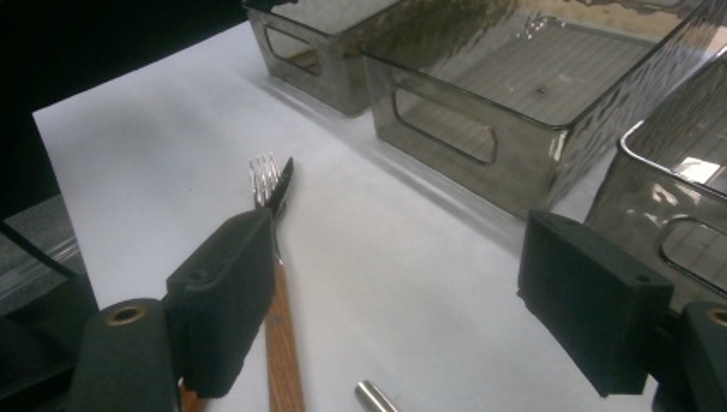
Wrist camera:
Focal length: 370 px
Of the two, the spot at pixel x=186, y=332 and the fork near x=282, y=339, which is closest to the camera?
The spot at pixel x=186, y=332 is nearer.

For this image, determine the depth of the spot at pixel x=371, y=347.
Estimated at 198 millimetres.

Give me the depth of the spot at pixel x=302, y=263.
It's roughly 241 millimetres from the lens.

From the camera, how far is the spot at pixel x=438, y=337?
About 197 millimetres from the camera.

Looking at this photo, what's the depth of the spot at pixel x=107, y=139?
The depth is 378 millimetres.

